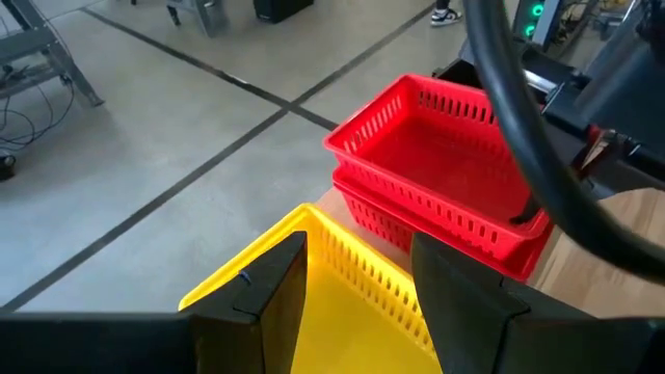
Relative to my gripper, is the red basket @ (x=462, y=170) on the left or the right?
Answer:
Right.
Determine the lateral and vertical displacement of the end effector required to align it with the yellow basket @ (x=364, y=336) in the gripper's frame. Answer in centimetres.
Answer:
Right 1.1 cm, down 13.0 cm.
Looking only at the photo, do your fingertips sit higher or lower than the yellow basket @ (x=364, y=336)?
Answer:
Higher.
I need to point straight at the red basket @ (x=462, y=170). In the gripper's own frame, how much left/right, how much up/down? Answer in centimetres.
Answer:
Right 11.0 cm, down 3.6 cm.
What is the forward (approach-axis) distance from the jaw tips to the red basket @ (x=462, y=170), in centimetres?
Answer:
20.9 cm.
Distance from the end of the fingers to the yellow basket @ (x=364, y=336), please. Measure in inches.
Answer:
6.5 in.
